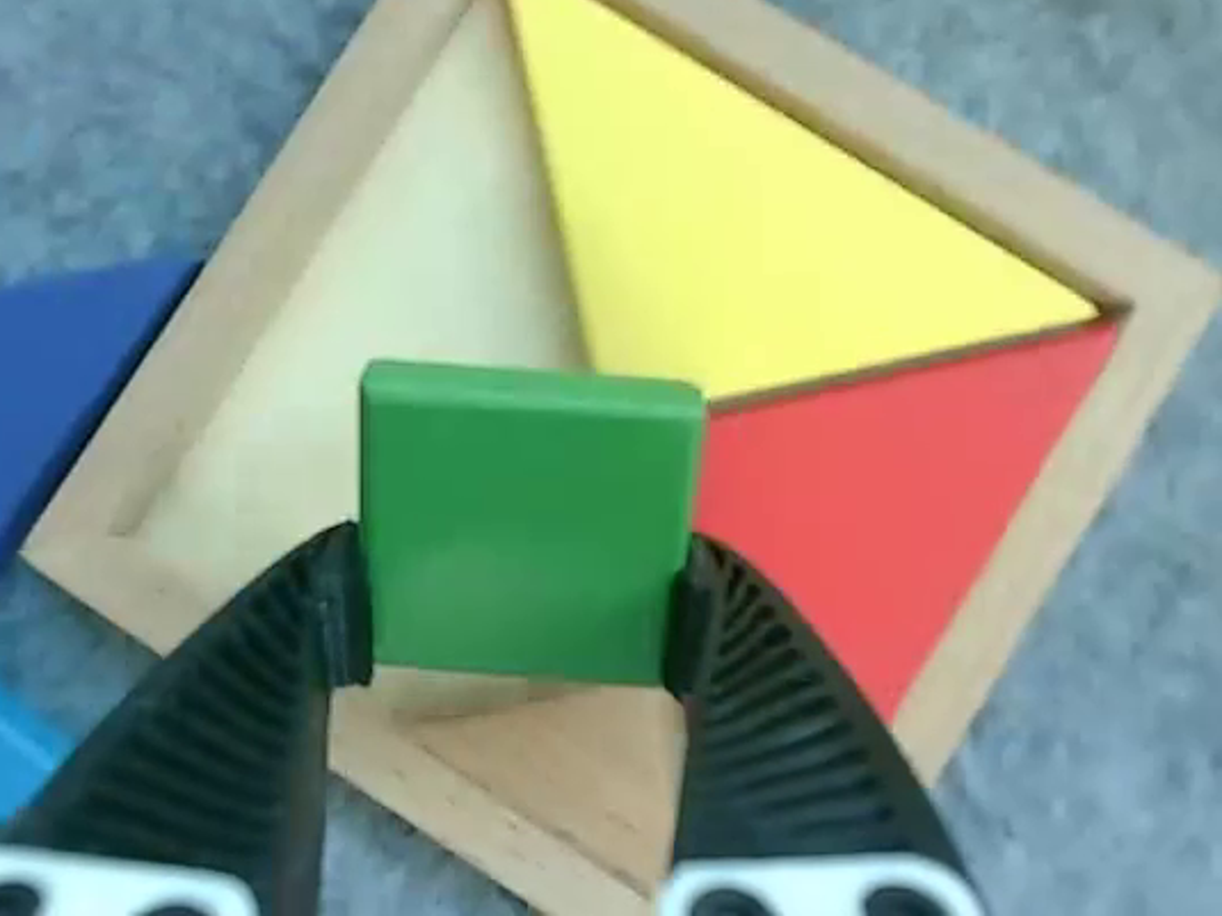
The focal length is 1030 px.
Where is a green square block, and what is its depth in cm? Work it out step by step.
Position in the image: (531, 517)
Edge pixels: (358, 512), (691, 537)
Apparent size = √((691 − 358)² + (537 − 512)²) = 334 px
True size ≈ 3.6 cm
Distance = focal length × true size / apparent size = 1030 × 3.6 / 334 = 11.1 cm
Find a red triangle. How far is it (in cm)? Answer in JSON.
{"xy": [880, 505], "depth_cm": 13.9}
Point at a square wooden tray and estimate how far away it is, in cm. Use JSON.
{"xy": [282, 220], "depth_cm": 14.6}
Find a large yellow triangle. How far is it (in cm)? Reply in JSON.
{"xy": [741, 206], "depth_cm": 14.4}
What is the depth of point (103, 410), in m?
0.146
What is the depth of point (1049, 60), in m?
0.153
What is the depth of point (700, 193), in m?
0.144
